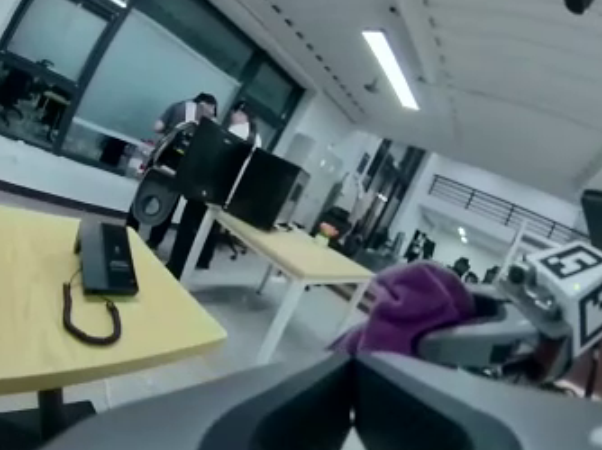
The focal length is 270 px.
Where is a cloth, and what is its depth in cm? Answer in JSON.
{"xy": [419, 301], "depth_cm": 19.3}
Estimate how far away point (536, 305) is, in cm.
19.8
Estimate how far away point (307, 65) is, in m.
3.281
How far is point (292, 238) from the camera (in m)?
1.878
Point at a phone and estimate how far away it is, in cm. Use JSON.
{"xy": [103, 260], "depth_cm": 43.8}
